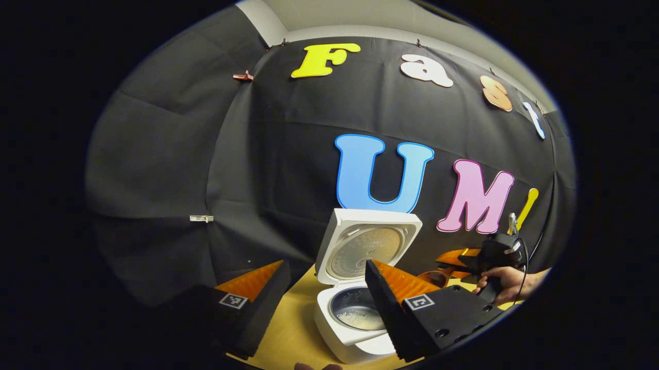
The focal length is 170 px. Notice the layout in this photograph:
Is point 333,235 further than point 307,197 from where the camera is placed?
No

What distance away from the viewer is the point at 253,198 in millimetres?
651

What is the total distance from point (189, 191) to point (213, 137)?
26.3 cm

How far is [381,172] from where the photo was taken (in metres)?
0.53

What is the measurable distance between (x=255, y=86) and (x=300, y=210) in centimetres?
69.7

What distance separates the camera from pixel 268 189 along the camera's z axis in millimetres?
639

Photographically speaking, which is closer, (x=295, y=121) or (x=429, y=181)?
(x=429, y=181)

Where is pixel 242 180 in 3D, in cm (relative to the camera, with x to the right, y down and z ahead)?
(-36.6, -3.8, 62.8)

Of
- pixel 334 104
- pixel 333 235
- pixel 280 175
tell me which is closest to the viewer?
pixel 333 235

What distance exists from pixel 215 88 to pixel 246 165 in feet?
1.41

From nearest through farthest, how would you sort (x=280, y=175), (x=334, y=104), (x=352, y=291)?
(x=352, y=291)
(x=334, y=104)
(x=280, y=175)

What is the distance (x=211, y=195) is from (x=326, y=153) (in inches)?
19.40

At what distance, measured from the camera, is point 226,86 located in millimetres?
477

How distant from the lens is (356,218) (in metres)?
0.29

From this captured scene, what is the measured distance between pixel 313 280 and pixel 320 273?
13.66 inches

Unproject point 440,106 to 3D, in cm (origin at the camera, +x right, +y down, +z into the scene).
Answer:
(41.6, -34.8, 43.7)

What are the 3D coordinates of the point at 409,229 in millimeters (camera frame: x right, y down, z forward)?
(196, 113, 356)

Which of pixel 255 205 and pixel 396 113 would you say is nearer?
pixel 396 113

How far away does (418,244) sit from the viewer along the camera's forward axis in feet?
1.78

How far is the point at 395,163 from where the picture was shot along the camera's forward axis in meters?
0.51

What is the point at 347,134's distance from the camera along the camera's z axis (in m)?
0.53

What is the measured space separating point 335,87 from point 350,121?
0.18 m

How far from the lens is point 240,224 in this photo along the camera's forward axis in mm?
623
